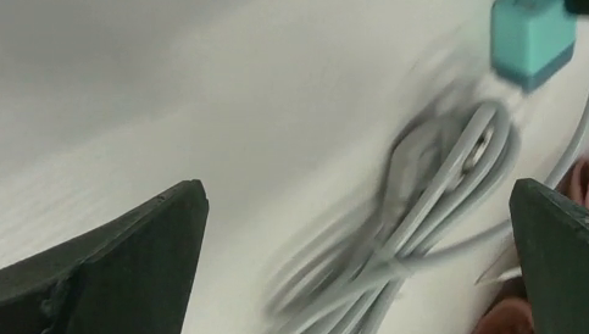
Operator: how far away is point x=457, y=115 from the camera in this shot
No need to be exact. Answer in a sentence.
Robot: In this image, the depth of point x=457, y=115 is roughly 26 cm.
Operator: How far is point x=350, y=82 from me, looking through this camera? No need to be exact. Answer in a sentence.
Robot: From the lens, point x=350, y=82 is about 21 cm away.
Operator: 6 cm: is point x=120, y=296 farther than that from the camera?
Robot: yes
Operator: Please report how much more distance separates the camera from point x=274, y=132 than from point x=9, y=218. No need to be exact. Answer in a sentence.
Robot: Compared with point x=9, y=218, point x=274, y=132 is farther from the lens by 4 cm.
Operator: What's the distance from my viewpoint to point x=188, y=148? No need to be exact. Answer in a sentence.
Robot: The distance from the camera to point x=188, y=148 is 19 cm.
